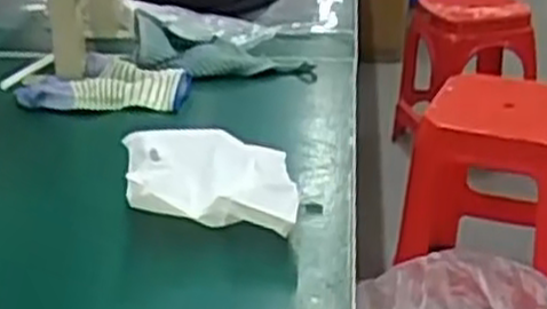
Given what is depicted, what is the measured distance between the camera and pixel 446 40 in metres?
2.603

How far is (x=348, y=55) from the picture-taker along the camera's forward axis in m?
1.212

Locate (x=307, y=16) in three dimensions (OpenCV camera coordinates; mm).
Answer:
(52, -211, 1407)

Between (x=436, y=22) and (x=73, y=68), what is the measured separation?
65.09 inches

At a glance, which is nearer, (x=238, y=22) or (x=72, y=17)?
(x=72, y=17)

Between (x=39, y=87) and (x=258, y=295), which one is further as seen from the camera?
(x=39, y=87)

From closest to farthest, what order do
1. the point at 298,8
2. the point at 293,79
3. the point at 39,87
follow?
the point at 39,87 < the point at 293,79 < the point at 298,8

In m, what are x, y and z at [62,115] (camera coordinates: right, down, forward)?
(-0.239, -0.044, 1.038)

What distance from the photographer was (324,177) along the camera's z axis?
2.936 feet

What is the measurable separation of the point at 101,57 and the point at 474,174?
4.299 ft

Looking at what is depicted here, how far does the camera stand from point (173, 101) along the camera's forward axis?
3.460ft

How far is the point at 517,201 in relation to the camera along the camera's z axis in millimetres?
2272

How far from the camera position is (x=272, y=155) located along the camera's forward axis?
89.9 cm

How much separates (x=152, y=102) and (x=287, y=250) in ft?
1.191

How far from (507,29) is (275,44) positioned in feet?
5.275

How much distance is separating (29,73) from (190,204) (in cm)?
43.2

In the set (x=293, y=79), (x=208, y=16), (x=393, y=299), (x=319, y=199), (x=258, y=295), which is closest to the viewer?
(x=258, y=295)

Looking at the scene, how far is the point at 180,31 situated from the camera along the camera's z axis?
3.938ft

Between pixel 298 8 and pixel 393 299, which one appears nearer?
pixel 298 8

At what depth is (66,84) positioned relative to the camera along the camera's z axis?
1.037 m

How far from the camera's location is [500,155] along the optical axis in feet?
6.163

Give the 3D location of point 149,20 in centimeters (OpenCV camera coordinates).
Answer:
(-15.7, -17.0, 116.1)

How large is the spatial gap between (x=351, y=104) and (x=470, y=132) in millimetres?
865
